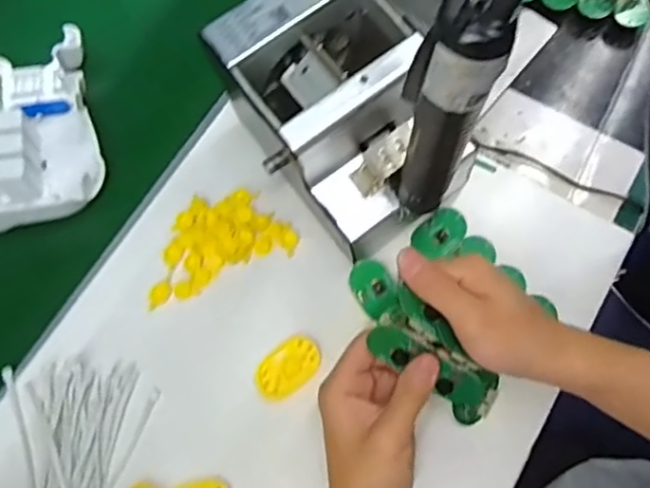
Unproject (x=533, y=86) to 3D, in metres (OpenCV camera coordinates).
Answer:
(0.195, -0.146, 0.560)

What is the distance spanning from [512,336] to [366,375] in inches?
4.09

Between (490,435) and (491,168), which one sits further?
(491,168)

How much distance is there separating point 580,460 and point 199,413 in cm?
34.0

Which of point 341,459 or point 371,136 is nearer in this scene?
point 341,459

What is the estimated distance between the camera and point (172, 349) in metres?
0.529

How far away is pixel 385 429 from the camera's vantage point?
406mm

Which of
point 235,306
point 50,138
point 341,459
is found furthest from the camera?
point 50,138

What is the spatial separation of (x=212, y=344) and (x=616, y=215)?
36.0cm

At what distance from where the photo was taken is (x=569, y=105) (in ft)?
1.820

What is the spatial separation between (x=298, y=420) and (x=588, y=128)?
1.175 feet

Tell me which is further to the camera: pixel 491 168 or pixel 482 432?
pixel 491 168

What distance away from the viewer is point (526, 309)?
0.404 m

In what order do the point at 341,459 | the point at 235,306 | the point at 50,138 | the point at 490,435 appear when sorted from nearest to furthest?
the point at 341,459 < the point at 490,435 < the point at 235,306 < the point at 50,138

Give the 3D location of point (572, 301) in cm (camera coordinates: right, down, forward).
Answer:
(20.4, 4.7, 50.3)

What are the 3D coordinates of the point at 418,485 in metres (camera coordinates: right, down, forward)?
(0.071, 0.181, 0.478)

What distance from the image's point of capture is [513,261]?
52.0 cm

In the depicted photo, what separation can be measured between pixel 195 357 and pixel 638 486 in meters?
0.392

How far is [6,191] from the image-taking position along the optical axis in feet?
1.855

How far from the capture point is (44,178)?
583 millimetres

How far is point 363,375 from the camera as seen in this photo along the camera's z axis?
1.419ft

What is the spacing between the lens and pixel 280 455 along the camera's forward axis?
49.8 cm

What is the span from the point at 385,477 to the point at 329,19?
1.072 ft
